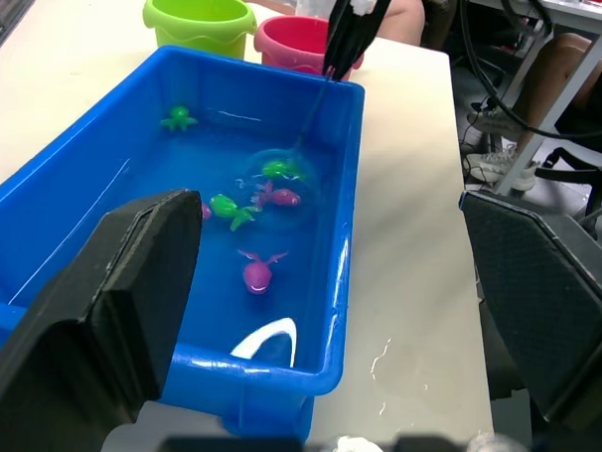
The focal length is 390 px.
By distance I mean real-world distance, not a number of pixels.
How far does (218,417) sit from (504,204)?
176 mm

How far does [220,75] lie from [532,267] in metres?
0.33

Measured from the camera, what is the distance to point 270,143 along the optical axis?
35.8 centimetres

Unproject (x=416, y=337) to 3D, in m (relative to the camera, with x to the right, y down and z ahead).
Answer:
(0.076, 0.073, 0.254)

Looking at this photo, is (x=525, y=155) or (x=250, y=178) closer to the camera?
(x=250, y=178)

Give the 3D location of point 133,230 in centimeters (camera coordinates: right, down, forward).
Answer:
(-2.9, 0.1, 6.7)

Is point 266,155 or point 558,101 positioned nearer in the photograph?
point 266,155

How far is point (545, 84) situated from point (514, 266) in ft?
4.72

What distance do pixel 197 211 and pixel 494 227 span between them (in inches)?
2.72

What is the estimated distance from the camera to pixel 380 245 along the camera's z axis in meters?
0.31

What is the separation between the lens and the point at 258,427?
0.620 ft

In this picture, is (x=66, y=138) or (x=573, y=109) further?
(x=573, y=109)

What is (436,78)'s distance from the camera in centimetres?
57.3

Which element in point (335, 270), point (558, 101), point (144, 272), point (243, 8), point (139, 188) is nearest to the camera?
point (144, 272)

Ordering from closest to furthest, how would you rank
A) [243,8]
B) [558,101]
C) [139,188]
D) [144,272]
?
[144,272] < [139,188] < [243,8] < [558,101]

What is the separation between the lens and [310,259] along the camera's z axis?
26.7 centimetres

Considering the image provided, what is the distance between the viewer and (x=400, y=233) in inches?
12.65

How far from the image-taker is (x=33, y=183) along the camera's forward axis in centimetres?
20.4

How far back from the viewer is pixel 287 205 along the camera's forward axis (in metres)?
0.30

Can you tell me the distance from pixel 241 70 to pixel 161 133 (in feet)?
0.30

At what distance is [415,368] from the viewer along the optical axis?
0.24 meters

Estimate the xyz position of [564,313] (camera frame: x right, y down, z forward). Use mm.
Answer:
(43, 14, 63)

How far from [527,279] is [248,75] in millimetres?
315
